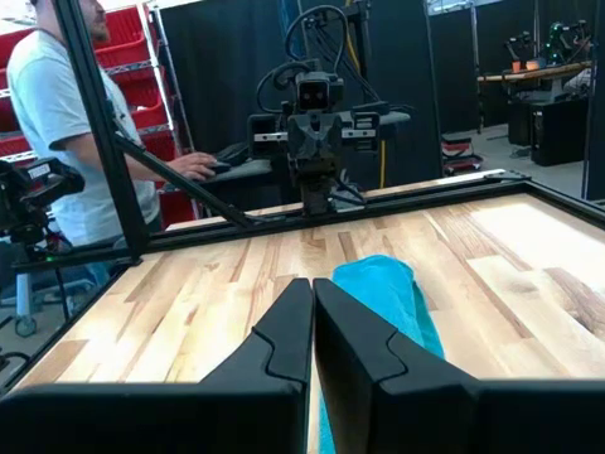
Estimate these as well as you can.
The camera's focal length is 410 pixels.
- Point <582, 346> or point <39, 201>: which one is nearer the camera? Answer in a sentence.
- Between point <582, 346> and point <39, 201>, the one more in the foreground is point <582, 346>.
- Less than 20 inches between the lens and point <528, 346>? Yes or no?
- Yes.
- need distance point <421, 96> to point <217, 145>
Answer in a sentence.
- Point <421, 96> and point <217, 145> sit about 45.6 inches from each other.
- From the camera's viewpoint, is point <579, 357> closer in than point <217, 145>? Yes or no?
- Yes.
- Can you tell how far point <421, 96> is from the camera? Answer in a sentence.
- Relative to the camera, point <421, 96> sits at a depth of 81.7 inches.
